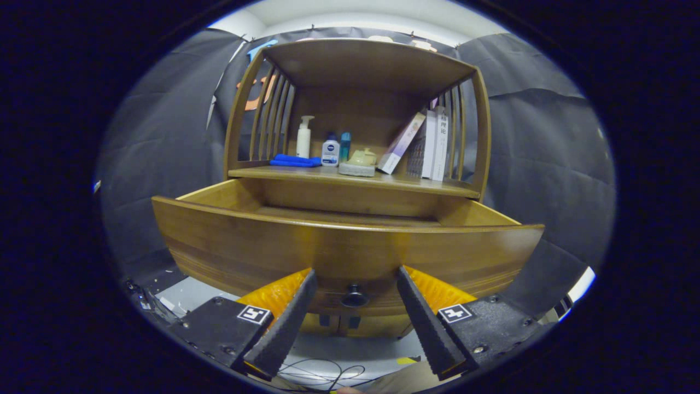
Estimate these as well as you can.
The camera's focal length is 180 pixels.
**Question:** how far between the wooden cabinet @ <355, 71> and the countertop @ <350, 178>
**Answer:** That's roughly 16.8 in.

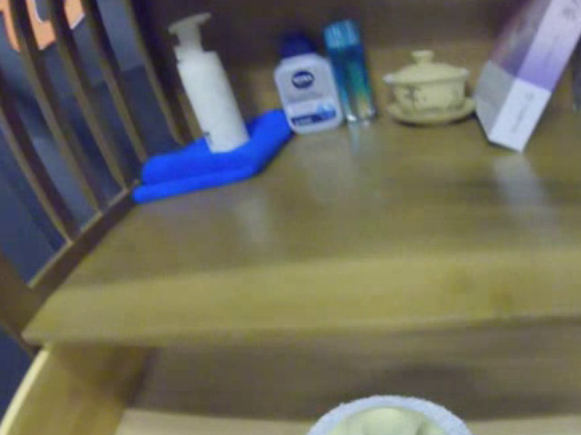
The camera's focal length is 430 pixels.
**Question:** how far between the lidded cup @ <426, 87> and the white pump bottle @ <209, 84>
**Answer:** That's roughly 8.3 in.

